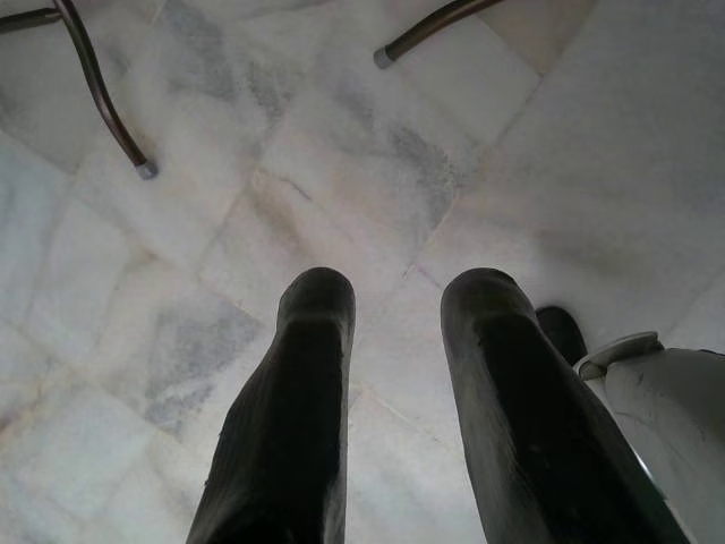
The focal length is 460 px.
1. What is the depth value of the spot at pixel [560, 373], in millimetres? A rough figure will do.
69
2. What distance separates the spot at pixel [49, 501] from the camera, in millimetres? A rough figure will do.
791
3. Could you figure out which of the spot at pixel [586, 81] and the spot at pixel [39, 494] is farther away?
spot at pixel [39, 494]
